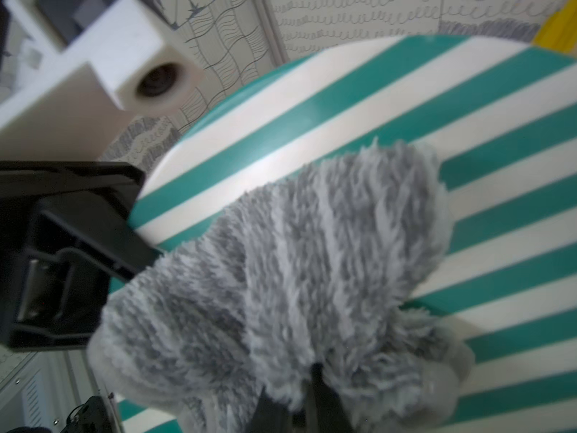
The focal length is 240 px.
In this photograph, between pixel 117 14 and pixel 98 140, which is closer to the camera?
pixel 117 14

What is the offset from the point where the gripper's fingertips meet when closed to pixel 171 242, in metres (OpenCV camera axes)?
(-0.054, -0.038, 0.011)

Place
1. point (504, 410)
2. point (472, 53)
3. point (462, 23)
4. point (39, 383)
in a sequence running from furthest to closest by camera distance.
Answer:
1. point (39, 383)
2. point (462, 23)
3. point (504, 410)
4. point (472, 53)

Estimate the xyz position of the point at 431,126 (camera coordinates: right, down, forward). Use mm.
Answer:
(46, -27, 76)

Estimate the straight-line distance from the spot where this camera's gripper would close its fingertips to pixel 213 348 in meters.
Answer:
0.031

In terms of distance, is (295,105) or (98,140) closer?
(295,105)

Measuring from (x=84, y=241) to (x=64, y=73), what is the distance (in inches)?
2.30

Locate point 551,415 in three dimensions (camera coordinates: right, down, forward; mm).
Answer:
(99, 70, 90)

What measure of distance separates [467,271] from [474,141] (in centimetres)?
4.5

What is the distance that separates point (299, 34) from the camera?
22.77 inches

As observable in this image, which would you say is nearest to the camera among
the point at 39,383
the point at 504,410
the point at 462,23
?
the point at 504,410

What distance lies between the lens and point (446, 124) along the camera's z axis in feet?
0.246

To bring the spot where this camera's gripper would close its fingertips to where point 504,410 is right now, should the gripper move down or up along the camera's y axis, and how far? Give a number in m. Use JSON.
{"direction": "down", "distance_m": 0.022}

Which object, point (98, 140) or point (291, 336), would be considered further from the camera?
point (98, 140)

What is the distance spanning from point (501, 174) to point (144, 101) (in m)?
0.132

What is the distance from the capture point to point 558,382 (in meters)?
0.088

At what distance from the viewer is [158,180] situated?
10.3cm

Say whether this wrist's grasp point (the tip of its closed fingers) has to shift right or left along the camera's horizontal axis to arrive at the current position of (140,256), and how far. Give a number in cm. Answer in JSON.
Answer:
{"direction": "left", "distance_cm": 6.5}

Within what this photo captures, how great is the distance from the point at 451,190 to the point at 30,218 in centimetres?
15.6

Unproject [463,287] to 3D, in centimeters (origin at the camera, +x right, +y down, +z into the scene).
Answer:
(6.6, 2.5, 9.0)

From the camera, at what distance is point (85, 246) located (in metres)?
0.101

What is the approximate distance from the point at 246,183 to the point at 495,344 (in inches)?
4.39

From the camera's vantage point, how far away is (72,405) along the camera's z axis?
1.346 feet

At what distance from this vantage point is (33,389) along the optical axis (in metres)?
0.453

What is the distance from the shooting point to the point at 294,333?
0.078 metres

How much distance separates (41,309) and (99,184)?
0.053m

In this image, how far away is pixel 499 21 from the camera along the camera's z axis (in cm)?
33.7
